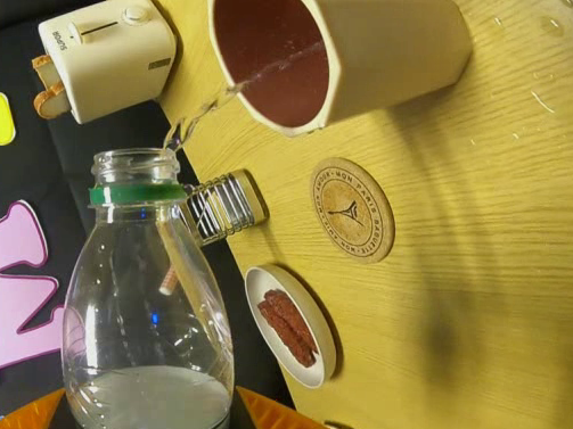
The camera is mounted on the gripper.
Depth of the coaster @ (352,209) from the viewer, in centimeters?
30.2 centimeters, roughly.
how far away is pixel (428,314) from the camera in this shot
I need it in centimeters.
Pixel (428,314) sits about 26.2 centimeters away.
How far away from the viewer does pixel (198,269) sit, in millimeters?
Pixel (198,269) sits about 112 millimeters away.
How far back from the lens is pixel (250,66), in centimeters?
Maybe 17.0 centimeters.
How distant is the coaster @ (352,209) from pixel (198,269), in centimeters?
20.8 centimeters or so.
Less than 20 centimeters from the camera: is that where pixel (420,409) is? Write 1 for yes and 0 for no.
0
